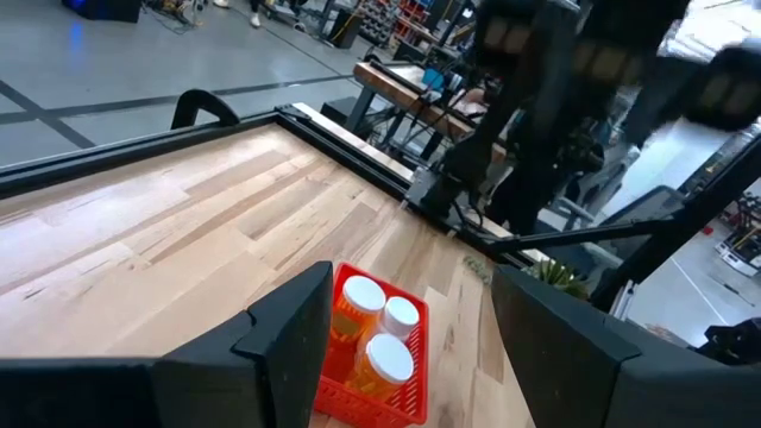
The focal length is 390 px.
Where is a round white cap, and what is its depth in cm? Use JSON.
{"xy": [400, 313], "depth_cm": 38.3}
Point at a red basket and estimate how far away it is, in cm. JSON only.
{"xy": [352, 408], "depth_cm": 31.8}
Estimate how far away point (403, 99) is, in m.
1.684
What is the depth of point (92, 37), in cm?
263.7
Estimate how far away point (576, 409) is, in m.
0.069
